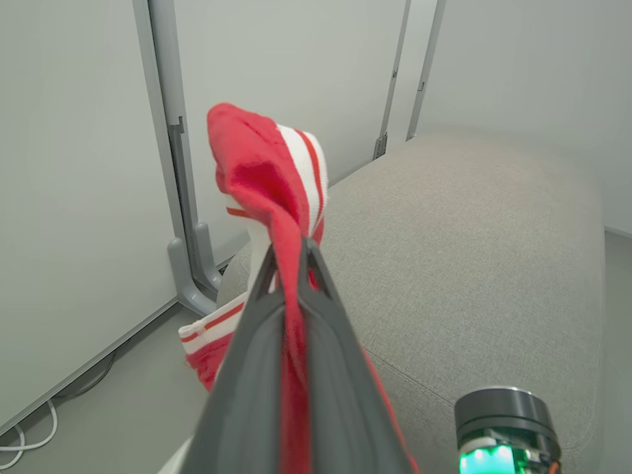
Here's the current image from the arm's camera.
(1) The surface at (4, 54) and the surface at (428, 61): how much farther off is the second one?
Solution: 93.5 centimetres
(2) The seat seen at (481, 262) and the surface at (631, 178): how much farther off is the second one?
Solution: 58.7 centimetres
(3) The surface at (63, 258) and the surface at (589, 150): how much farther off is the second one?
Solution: 60.6 centimetres
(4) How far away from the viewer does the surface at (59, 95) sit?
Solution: 44.8 centimetres
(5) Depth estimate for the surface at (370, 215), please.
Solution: 63.5 centimetres
